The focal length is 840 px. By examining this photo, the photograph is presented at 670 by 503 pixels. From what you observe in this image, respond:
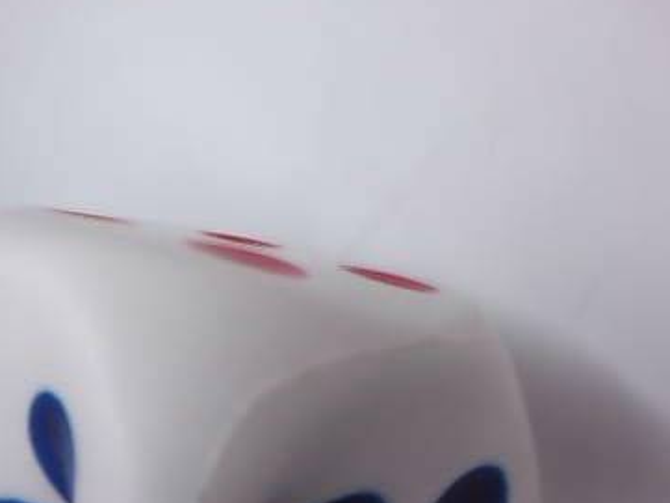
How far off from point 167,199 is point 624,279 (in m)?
0.121

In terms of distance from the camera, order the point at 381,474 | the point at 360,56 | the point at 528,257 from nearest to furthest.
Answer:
the point at 381,474 < the point at 528,257 < the point at 360,56

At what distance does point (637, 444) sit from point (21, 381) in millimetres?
133

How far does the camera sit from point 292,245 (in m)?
0.217

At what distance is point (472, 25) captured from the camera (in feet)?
0.682

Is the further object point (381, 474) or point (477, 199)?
point (477, 199)

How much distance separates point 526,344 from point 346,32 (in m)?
0.091

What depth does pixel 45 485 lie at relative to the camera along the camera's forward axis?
9.9 centimetres

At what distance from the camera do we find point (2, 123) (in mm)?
267

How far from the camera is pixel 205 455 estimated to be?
0.085 metres

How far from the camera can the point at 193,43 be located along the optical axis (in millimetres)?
241

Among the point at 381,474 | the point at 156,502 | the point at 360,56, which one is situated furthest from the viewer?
the point at 360,56

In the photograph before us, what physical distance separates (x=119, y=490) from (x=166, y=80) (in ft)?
0.588

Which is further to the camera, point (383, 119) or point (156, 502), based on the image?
point (383, 119)

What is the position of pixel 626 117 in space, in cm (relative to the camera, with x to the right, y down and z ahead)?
(6.3, -2.9, 19.2)

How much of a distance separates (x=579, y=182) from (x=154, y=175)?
0.116m

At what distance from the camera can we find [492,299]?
7.81 inches

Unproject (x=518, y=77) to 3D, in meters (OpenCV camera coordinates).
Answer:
(0.043, -0.041, 0.202)

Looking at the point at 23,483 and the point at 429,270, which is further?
the point at 429,270

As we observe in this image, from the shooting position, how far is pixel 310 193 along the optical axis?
8.65 inches

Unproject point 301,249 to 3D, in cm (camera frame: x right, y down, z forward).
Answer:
(-0.8, 0.0, 20.9)

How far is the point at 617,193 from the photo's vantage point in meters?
0.191
